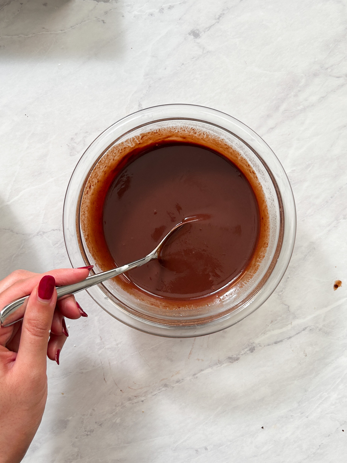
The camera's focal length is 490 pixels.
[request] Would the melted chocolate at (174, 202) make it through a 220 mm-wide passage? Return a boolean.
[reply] true
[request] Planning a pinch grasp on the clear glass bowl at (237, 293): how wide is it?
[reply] 185 mm
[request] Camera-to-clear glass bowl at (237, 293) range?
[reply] 405 mm
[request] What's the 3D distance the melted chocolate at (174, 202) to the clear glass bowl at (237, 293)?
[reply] 91 mm
